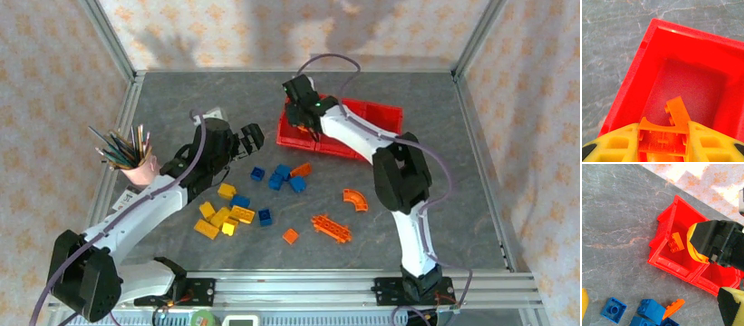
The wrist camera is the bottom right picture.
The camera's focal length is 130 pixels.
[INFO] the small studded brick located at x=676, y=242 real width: 3.6 cm
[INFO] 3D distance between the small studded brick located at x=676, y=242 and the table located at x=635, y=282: 14.3 cm
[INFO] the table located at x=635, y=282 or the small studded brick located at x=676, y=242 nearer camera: The table
